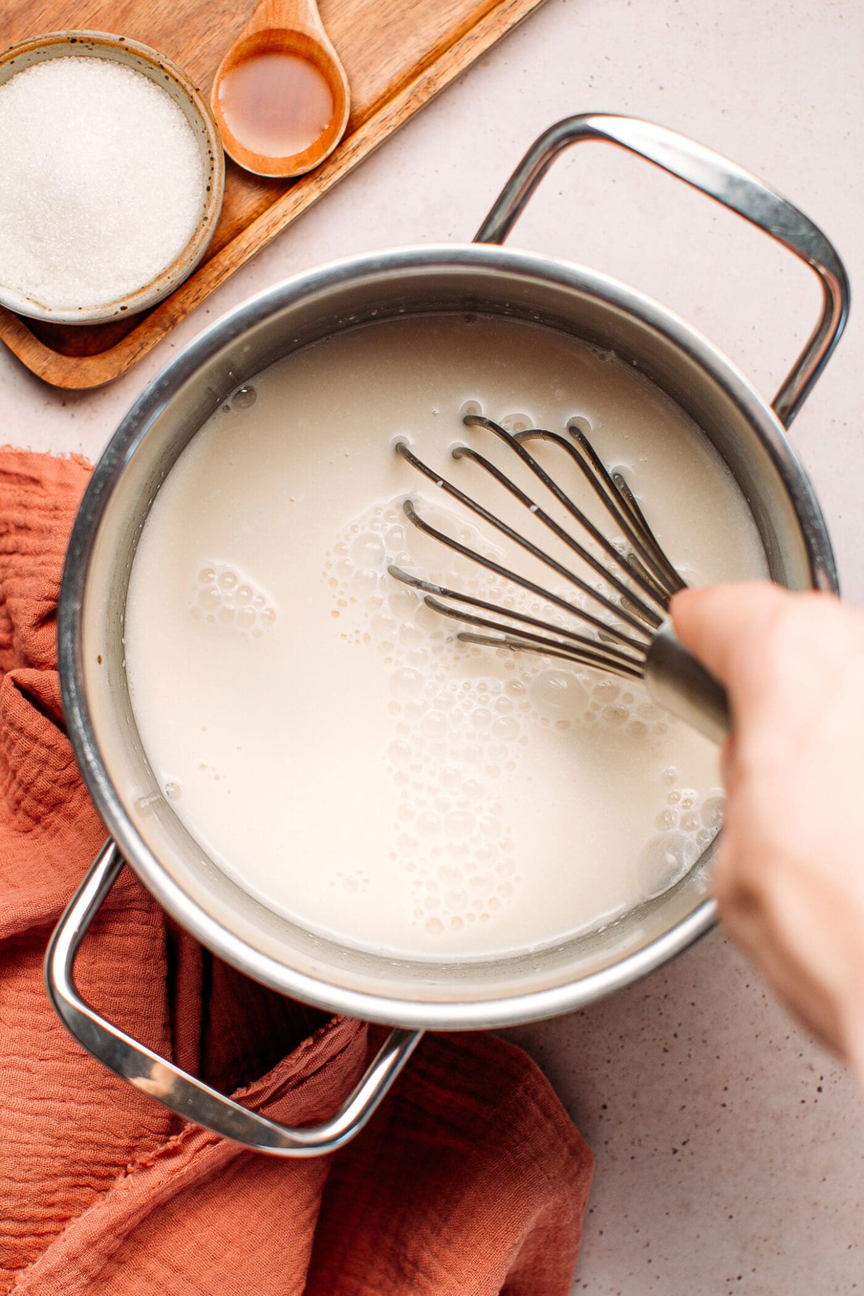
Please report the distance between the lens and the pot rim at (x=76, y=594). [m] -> 0.378 metres
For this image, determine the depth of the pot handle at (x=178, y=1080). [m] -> 0.364 metres
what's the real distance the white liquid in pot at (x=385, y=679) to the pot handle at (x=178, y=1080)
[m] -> 0.142 metres
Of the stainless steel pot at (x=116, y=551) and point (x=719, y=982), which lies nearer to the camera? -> The stainless steel pot at (x=116, y=551)
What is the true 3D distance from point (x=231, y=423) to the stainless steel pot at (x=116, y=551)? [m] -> 0.059 metres
